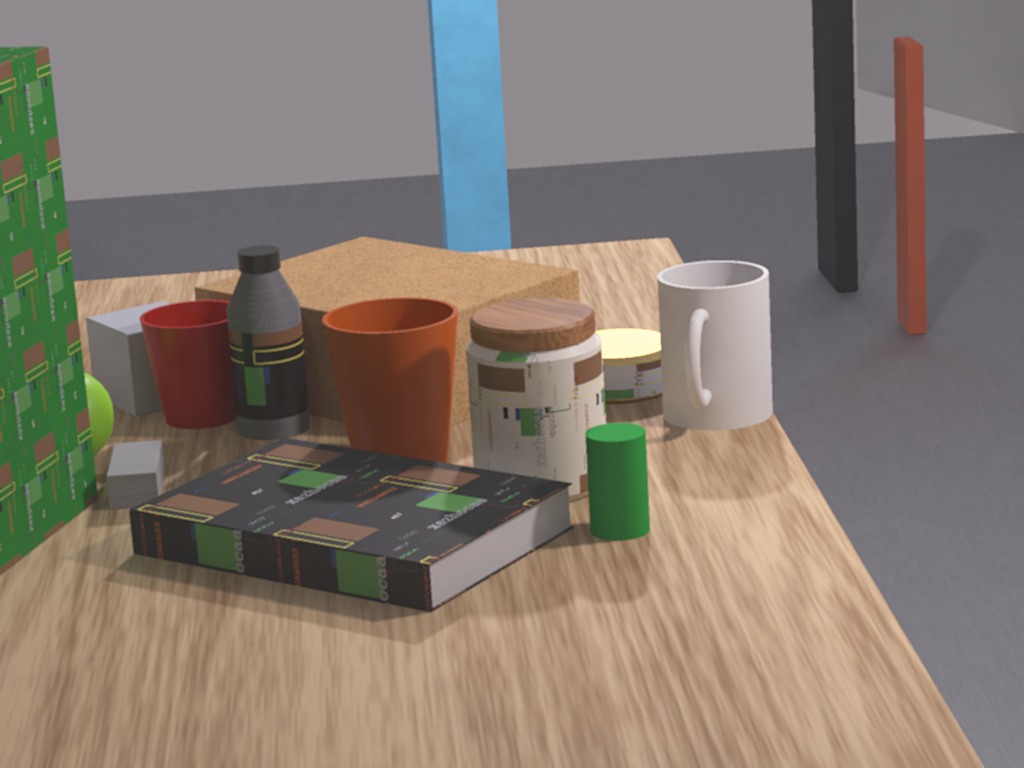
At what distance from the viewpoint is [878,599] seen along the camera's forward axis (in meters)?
1.45

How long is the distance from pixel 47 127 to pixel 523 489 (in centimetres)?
38.0

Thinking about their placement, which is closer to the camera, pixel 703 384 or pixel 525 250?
pixel 703 384

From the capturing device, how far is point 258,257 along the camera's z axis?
5.810ft

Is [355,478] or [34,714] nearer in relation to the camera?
[34,714]

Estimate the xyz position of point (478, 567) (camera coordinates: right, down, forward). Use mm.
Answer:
(-20, 109, 1505)

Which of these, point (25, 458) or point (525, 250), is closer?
point (25, 458)

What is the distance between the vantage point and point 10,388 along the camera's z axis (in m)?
1.57

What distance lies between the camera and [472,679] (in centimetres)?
136.8

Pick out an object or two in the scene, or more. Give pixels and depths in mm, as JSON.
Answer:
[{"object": "cup", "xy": [395, 373], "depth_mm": 1669}, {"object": "block", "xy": [135, 473], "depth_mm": 1667}]

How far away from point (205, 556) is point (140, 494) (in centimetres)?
13.4

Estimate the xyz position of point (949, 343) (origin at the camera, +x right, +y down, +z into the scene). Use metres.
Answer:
(0.796, -0.074, 4.607)

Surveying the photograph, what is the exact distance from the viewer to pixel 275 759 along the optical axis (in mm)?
1285

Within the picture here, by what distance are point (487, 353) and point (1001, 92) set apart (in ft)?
16.49

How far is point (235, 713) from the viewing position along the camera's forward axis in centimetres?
134.3

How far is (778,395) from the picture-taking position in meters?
4.36

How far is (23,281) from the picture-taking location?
5.191 feet

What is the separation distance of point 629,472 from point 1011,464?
8.199ft
